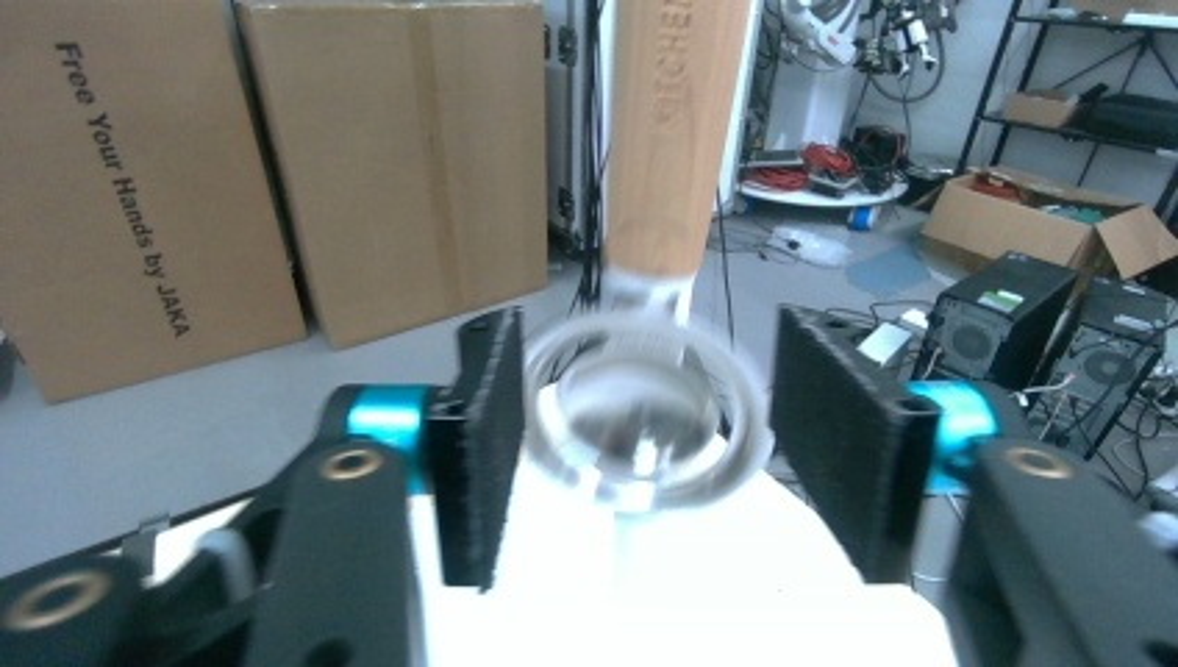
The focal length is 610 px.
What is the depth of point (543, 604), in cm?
37.2
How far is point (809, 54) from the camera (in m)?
2.415
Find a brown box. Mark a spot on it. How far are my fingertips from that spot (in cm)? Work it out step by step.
Where the fingertips would meet: pixel (636, 368), depth ≈ 11.2 cm
Brown box: pixel (404, 81), depth ≈ 150.5 cm
Ahead = object depth - fingertip depth = 150.5 - 11.2 = 139.3 cm
Right of the fingertips ≈ -46.9 cm
Down from the fingertips ≈ -63.3 cm
Total distance = √(ahead² + right² + down²) = √(139.3² + (-46.9)² + (-63.3)²) = 160.0 cm
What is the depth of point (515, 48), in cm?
163.8
